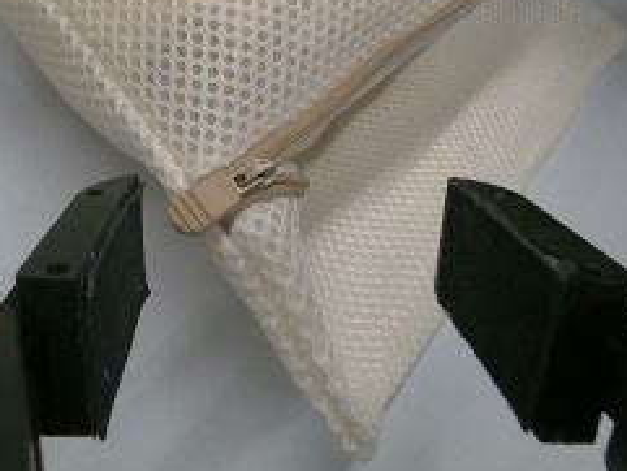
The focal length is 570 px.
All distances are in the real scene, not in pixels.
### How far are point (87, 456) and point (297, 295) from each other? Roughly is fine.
about 7 cm

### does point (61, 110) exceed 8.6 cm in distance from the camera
yes

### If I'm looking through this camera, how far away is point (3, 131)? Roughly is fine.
about 17 cm

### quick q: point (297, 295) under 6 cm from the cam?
no

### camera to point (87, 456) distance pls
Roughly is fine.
about 14 cm

